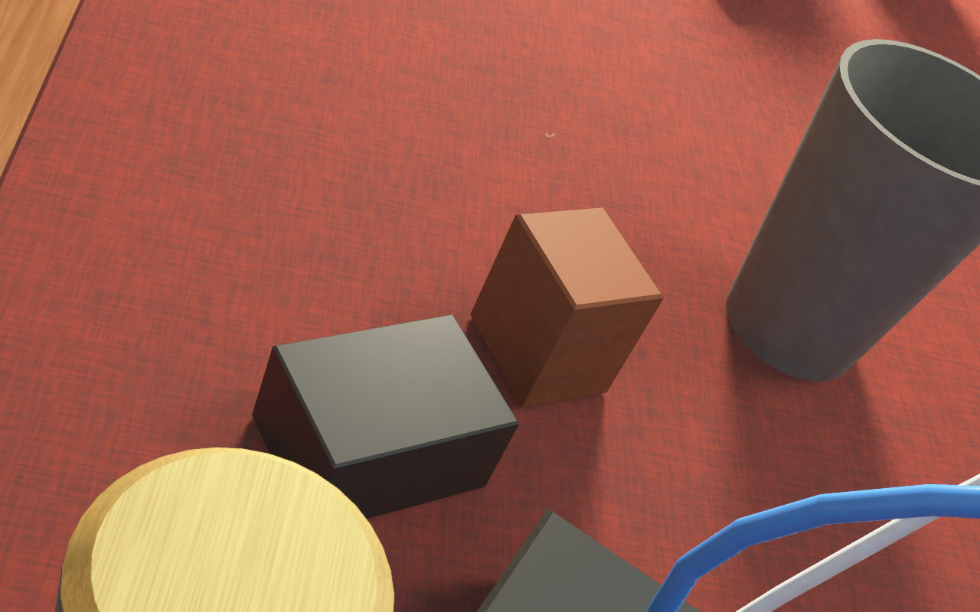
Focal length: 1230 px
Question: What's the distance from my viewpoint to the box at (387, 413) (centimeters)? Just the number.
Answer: 35.8

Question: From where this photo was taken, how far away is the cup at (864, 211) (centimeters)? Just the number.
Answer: 42.1

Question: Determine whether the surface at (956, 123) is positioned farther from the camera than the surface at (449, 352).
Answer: Yep.

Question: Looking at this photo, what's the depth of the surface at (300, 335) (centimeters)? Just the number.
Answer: 41.5

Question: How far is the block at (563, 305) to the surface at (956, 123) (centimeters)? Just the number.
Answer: 18.1

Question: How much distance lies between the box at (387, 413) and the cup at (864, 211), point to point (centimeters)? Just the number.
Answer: 18.2

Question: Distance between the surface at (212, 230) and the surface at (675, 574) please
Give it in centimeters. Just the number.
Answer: 22.4

